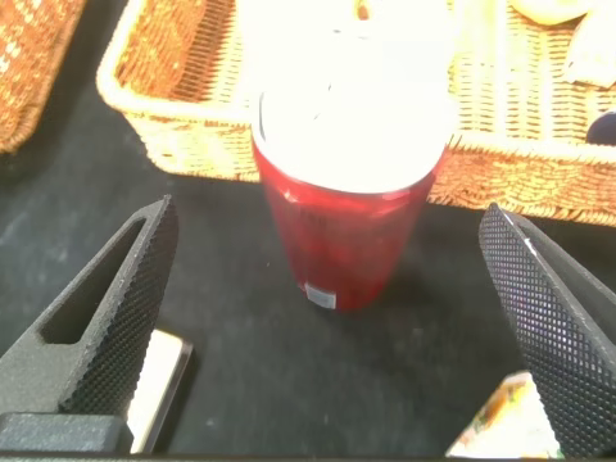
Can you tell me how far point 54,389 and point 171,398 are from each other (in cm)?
16.1

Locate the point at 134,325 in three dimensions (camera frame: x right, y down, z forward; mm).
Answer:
(-40, 22, 94)

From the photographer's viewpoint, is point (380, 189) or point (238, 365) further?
point (238, 365)

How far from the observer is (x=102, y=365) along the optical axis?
79 millimetres

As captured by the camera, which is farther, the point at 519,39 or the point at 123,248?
the point at 519,39

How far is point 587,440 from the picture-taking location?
0.262ft

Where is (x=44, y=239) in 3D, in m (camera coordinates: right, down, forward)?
(-0.170, 0.005, 0.262)

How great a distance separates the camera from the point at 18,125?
28.7 cm

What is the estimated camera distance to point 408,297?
232 millimetres

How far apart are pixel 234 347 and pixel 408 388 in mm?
95

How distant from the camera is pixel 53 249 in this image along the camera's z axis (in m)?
0.259

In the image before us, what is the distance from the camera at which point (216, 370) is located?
0.225m

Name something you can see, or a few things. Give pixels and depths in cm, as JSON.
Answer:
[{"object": "can", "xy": [347, 211], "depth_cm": 12.8}]

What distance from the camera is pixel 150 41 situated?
0.253 metres

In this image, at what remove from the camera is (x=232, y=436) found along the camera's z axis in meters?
0.212

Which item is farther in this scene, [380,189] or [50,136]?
[50,136]

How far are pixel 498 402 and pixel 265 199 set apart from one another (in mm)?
165

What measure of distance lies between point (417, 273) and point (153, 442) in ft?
0.541
